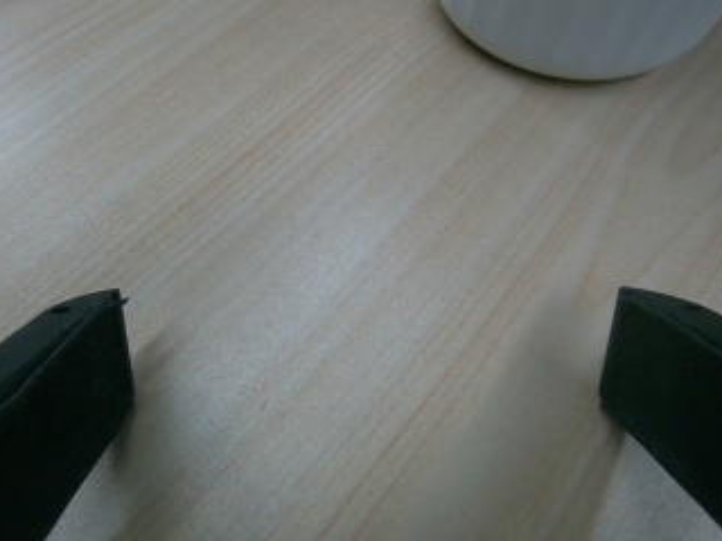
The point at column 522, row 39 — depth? 13.5 centimeters.
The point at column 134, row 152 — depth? 12.1 centimeters.
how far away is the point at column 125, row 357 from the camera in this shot 7.9 centimeters.
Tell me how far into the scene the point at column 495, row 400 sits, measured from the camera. 10.0 centimeters.
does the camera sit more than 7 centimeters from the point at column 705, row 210 Yes.
